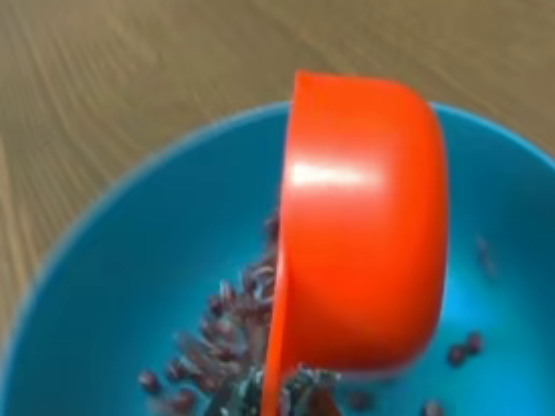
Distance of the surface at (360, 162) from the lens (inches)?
4.5 in.
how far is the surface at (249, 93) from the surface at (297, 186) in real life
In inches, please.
12.5 in.
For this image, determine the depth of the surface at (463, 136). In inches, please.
8.1 in.
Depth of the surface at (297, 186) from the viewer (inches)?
4.4 in.
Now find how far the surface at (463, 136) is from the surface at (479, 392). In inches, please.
3.2 in.
